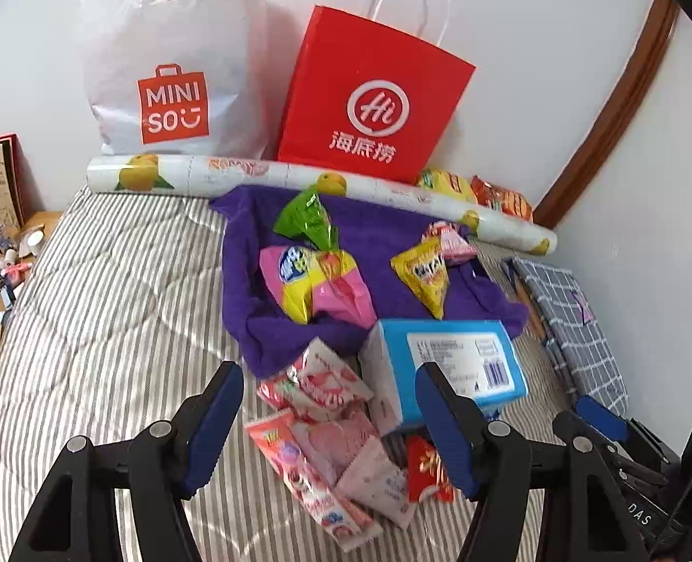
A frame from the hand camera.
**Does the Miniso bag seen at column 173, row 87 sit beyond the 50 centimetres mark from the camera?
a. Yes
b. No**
b

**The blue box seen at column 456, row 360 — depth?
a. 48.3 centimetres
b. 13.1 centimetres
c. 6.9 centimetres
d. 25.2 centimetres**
d

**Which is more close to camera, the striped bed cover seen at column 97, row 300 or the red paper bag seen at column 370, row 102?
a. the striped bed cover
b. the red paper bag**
a

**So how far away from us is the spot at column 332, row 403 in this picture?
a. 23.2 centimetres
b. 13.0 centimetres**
a

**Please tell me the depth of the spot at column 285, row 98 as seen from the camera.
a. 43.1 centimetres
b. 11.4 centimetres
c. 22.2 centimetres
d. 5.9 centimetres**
a

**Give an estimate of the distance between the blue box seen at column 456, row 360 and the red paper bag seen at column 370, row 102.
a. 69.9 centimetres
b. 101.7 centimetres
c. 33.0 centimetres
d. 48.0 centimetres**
c

